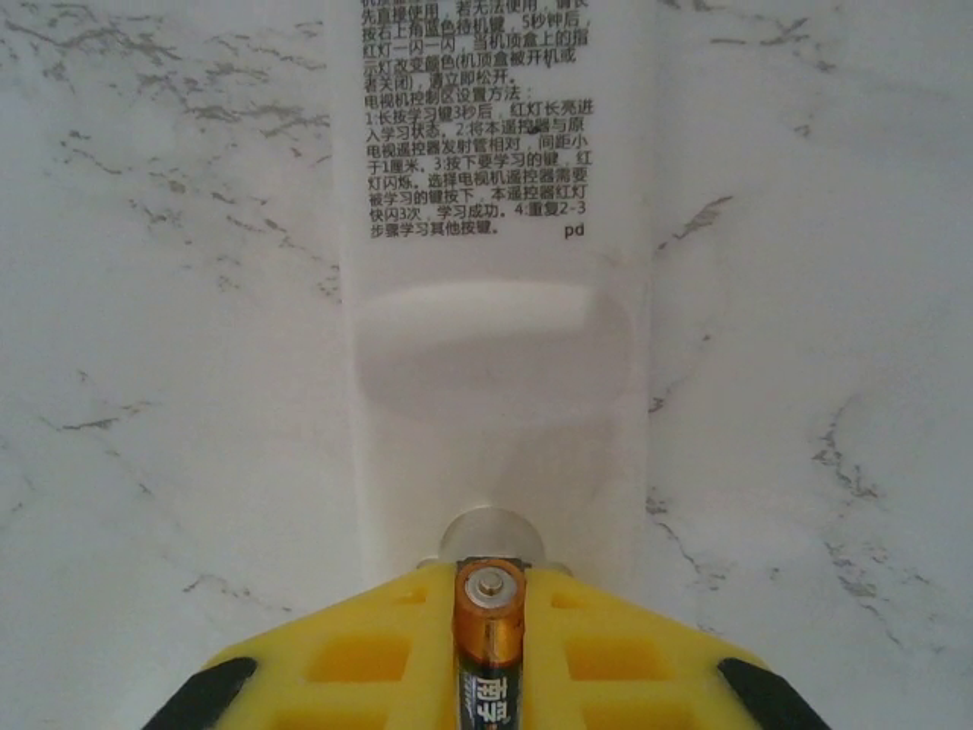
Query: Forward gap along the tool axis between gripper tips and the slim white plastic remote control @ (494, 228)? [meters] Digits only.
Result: 0.017
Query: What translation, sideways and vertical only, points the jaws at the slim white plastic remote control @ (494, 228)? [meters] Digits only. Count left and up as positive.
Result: (+0.000, +0.054)
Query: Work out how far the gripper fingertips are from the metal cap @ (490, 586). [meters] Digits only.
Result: 0.012
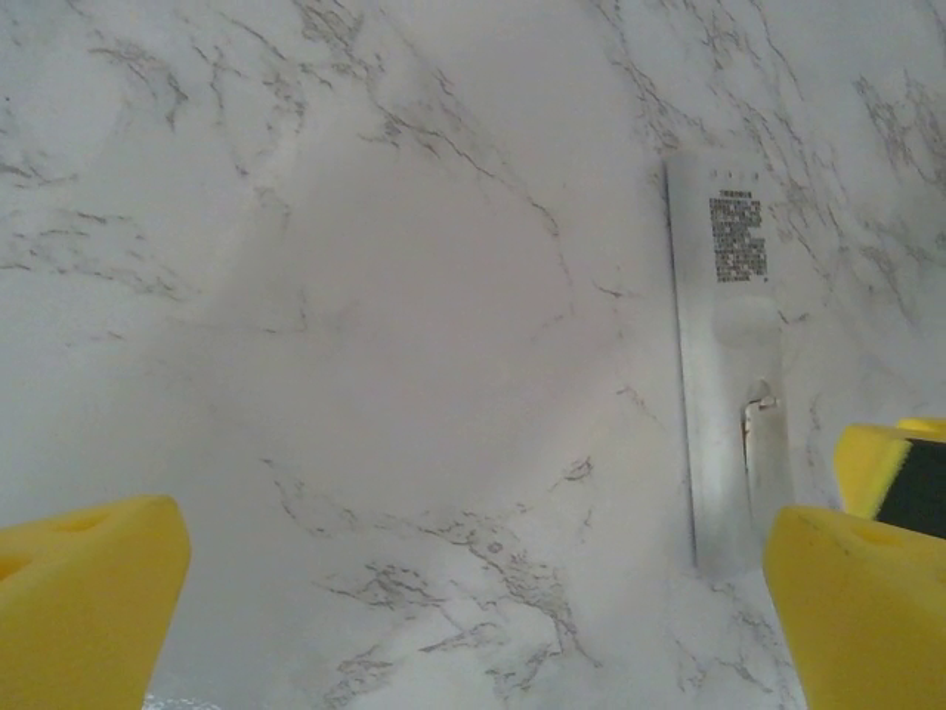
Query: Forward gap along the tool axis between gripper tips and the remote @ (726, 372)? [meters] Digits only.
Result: 0.133
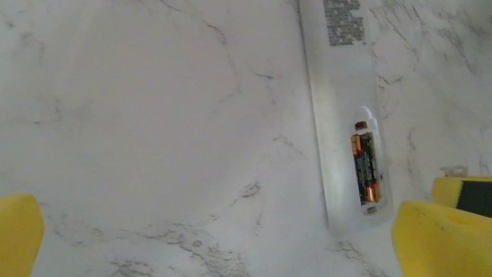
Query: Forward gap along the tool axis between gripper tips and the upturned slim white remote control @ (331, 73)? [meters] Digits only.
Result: 0.135
